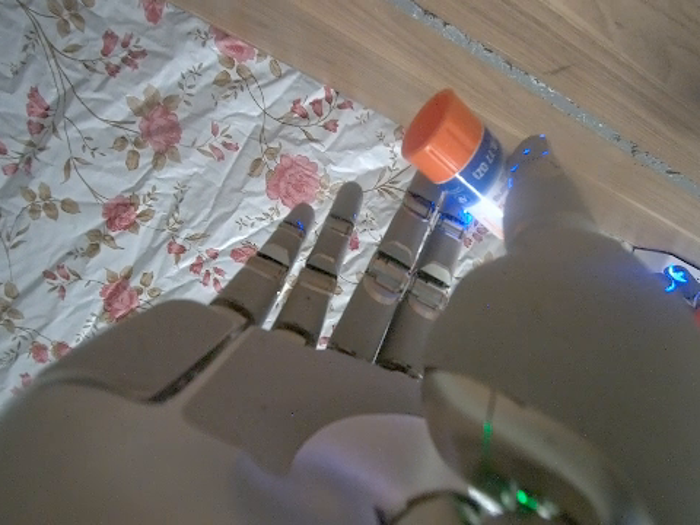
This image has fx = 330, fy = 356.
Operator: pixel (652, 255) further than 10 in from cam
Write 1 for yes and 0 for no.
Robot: 1
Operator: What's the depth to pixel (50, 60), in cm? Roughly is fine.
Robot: 45 cm.
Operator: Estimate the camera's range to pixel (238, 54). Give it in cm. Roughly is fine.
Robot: 48 cm.
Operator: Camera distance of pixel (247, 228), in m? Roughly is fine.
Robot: 0.52 m.
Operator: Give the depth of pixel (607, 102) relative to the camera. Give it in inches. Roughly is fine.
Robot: 10 in.
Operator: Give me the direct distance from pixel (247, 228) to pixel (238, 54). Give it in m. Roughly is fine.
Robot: 0.22 m.
